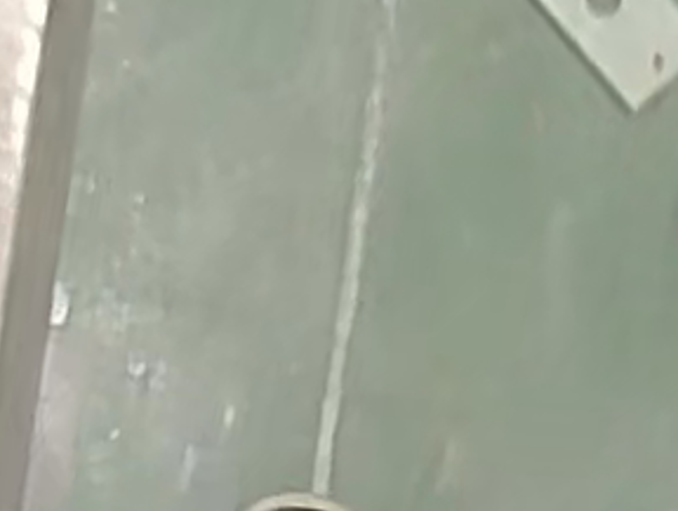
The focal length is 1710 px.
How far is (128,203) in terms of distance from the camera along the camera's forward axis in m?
1.008

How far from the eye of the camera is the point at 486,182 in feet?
3.316

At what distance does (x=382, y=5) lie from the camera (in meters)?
0.994

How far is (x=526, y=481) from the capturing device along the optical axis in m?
1.028

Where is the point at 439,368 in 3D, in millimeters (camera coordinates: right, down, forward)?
(59, 67, 1023)

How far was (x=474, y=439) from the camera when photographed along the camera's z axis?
1025mm

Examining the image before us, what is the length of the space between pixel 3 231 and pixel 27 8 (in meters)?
0.061

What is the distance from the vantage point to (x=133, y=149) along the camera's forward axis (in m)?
1.003

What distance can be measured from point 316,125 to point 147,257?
12.7 cm

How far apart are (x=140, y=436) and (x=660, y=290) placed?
0.319 meters

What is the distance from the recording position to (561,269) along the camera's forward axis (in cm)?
101.6

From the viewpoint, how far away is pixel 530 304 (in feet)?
3.339

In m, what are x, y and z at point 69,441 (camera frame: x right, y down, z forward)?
(-0.160, 0.110, 1.009)

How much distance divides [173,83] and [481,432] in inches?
10.83

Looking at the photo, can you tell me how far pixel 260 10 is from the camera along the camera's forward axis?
3.242 feet

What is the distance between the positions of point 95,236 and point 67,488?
15.1cm

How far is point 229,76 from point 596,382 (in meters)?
0.283

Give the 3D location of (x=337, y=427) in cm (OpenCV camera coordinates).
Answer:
(-0.1, 10.3, 102.4)
